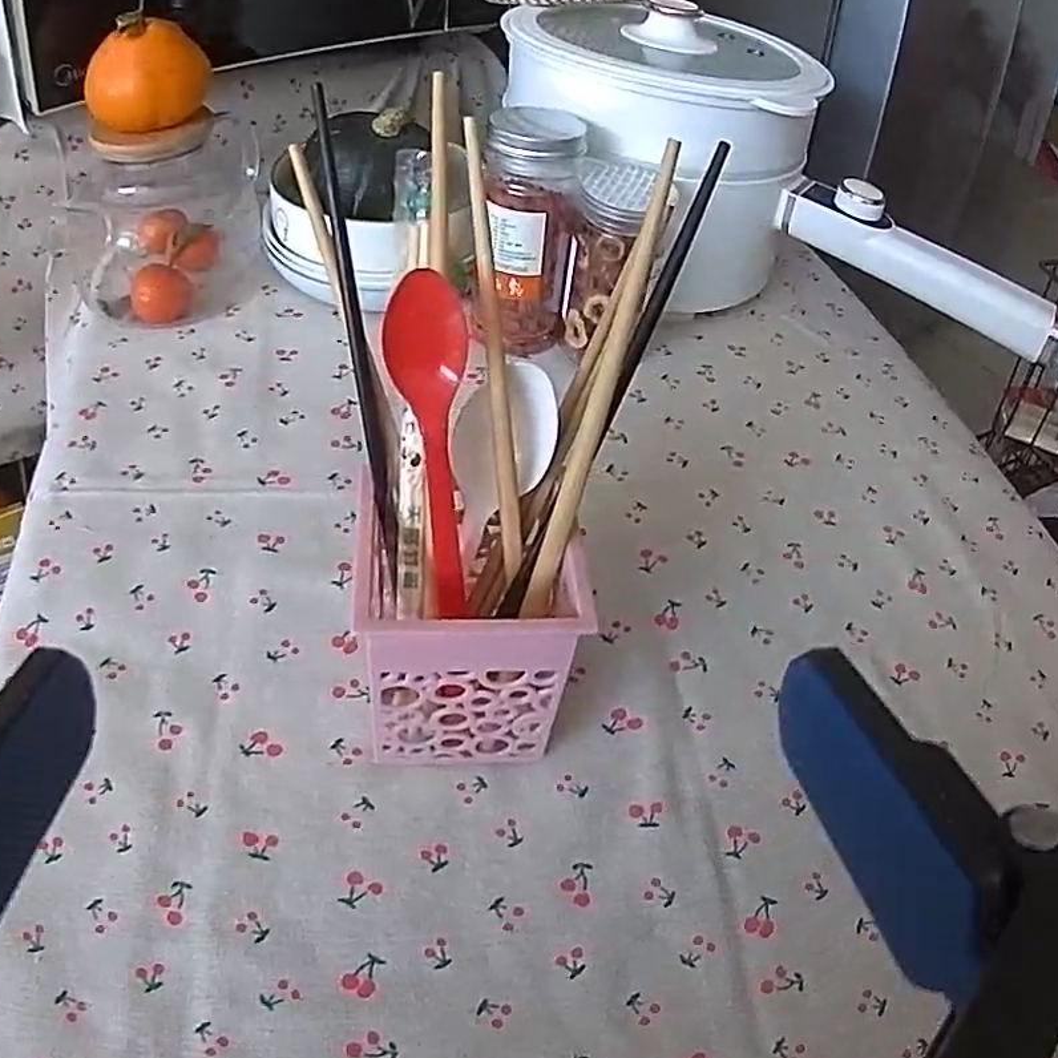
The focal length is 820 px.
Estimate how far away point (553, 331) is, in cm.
51.8
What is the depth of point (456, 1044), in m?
0.220
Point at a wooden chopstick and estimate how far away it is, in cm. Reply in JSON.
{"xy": [503, 396], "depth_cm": 27.3}
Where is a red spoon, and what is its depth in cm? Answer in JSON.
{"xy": [420, 330], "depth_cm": 24.9}
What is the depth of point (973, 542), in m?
0.402
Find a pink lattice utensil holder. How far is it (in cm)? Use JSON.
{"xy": [457, 690], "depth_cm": 27.7}
